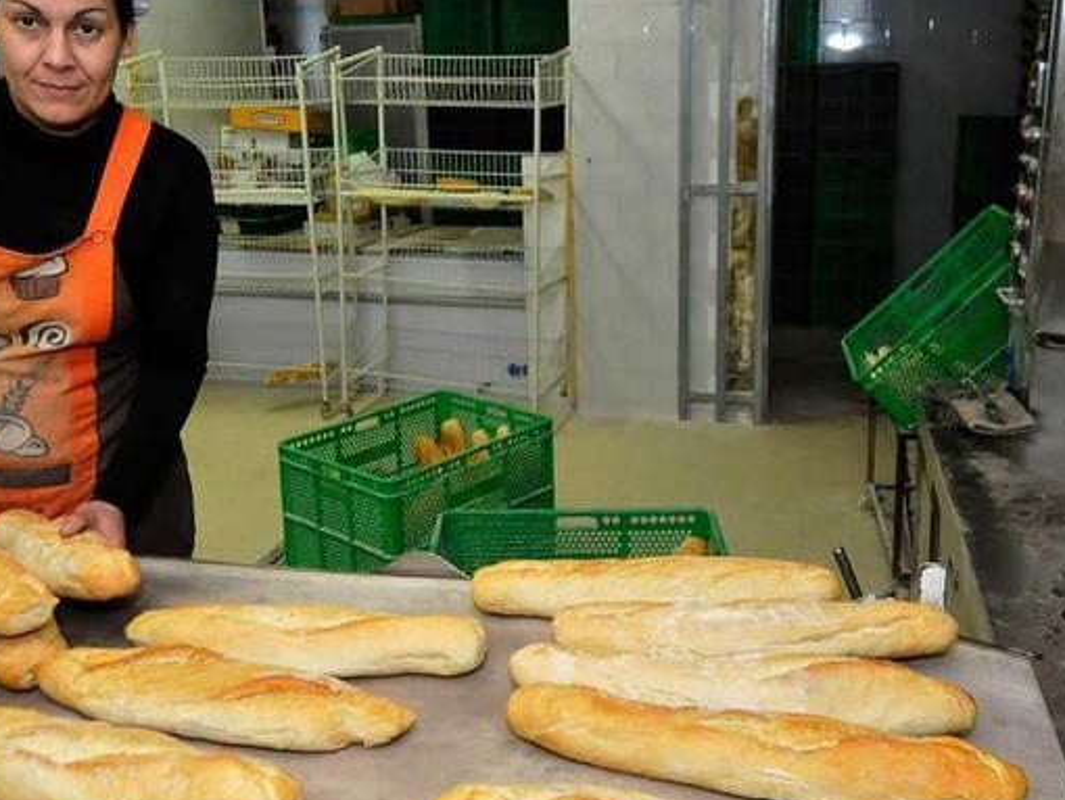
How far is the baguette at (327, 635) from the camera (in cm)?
106.9
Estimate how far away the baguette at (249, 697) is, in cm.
98.1
